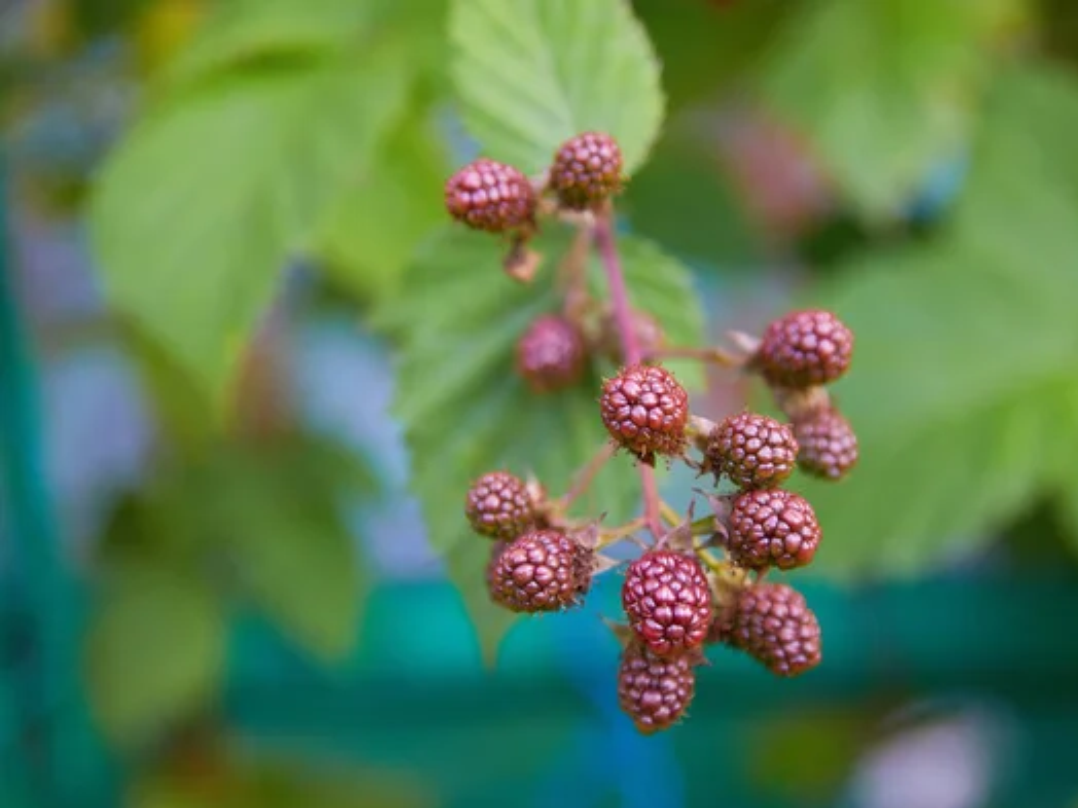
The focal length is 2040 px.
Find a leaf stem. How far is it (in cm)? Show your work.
Position in the image: (626, 348)
Edge pixels: (605, 208), (659, 537)
Size in pixels = √((659 − 605)² + (537 − 208)²) = 333 px
Actual size ≈ 5.8 cm
Distance from the camera = focal length × actual size / size in pixels = 2040 × 5.8 / 333 = 35.5 cm
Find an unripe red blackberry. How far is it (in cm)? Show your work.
Position in the image: (667, 601)
Edge pixels: (653, 552), (681, 650)
Size in pixels = √((681 − 653)² + (650 − 552)²) = 102 px
Actual size ≈ 1.5 cm
Distance from the camera = focal length × actual size / size in pixels = 2040 × 1.5 / 102 = 30.0 cm
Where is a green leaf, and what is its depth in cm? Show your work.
Position in the image: (490, 393)
Edge pixels: (486, 652), (552, 233)
Size in pixels = √((552 − 486)² + (652 − 233)²) = 424 px
Actual size ≈ 7.9 cm
Distance from the camera = focal length × actual size / size in pixels = 2040 × 7.9 / 424 = 38.0 cm
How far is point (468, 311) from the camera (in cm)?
38.0
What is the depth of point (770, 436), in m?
0.31
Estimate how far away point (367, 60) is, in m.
0.50
